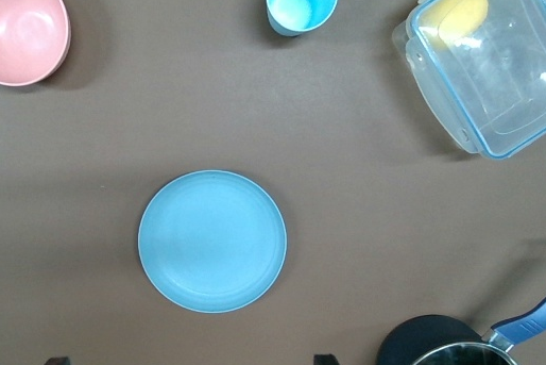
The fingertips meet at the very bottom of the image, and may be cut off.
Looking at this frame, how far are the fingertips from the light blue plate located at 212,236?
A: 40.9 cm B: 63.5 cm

A

